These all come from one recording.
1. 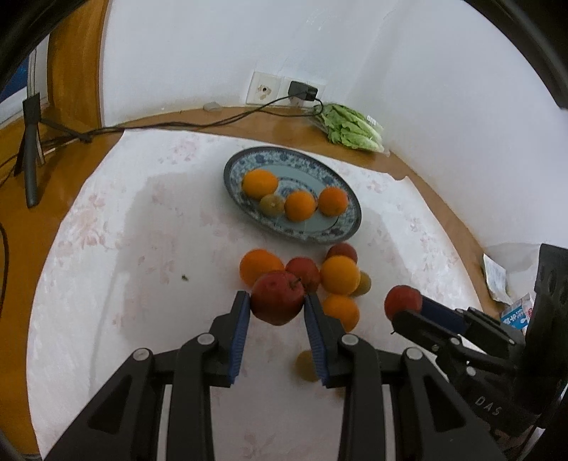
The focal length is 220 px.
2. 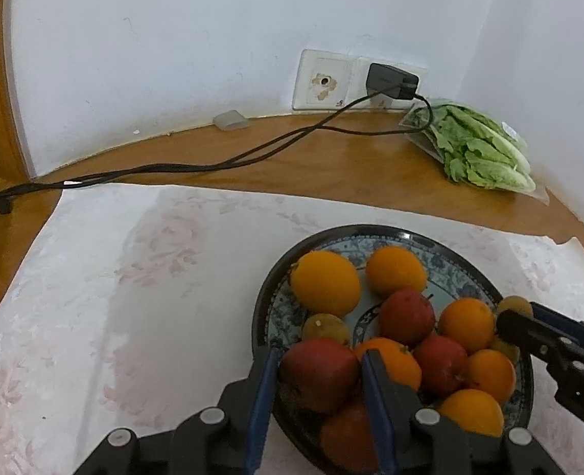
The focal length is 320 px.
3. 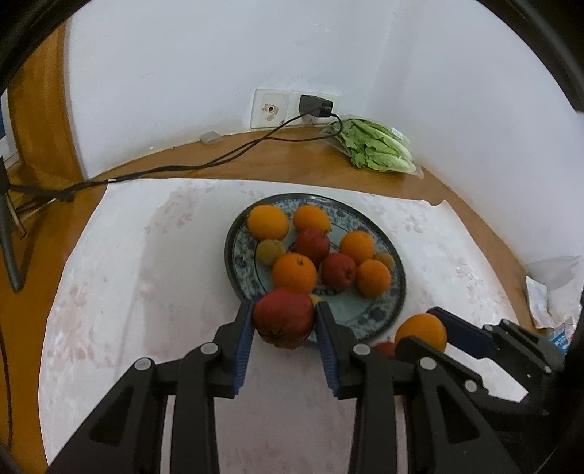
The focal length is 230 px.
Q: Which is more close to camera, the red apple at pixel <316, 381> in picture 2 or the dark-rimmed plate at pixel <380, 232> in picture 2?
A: The red apple
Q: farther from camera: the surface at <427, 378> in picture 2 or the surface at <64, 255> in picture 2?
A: The surface at <64, 255> in picture 2
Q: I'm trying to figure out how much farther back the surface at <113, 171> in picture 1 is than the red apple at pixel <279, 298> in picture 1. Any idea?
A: Around 93 mm
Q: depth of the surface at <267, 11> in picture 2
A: Around 287 mm
